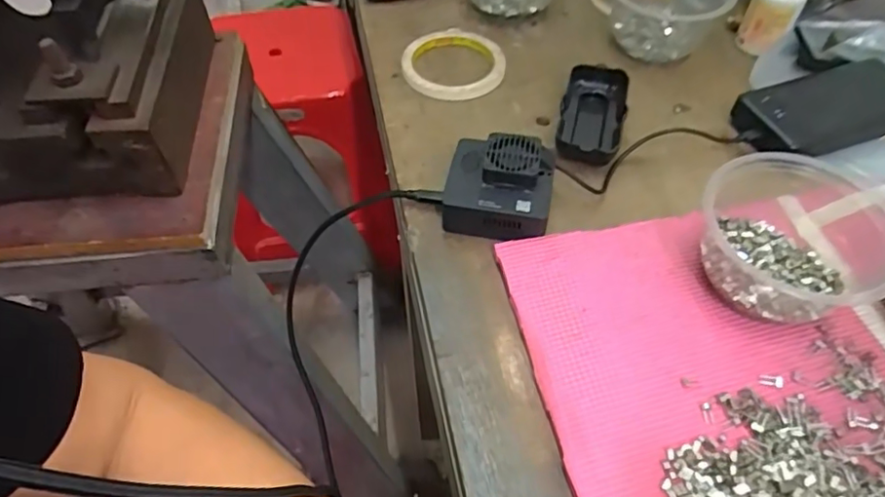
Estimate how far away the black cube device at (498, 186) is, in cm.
43.6
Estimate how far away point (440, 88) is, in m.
0.55
